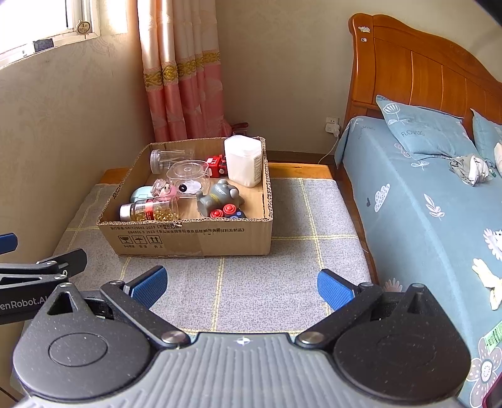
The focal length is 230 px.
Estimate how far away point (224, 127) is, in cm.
113.7
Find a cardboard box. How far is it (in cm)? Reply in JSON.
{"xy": [194, 238], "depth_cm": 30.9}
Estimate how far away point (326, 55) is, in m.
1.020
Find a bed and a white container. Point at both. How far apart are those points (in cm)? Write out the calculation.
Bed: pixel (423, 195), depth ≈ 60.2 cm
White container: pixel (243, 160), depth ≈ 40.1 cm
Gap in the image plane ≈ 59.9 cm
Depth gap = 60.2 − 40.1 = 20.1 cm
Total distance = √(gap in the image plane² + depth gap²) = √(59.9² + 20.1²) = 63.2 cm
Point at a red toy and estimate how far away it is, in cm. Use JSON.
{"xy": [218, 166], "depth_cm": 44.2}
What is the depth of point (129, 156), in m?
0.656
